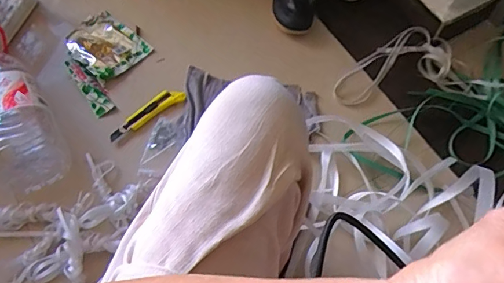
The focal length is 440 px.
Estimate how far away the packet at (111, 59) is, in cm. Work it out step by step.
Edge pixels: (136, 30), (88, 102)
Real size ≈ 20.8 cm
Apparent size = √((136 - 88)² + (102 - 30)²) = 87 px
Distance from the camera = focal length × real size / apparent size = 440 × 20.8 / 87 = 105.2 cm
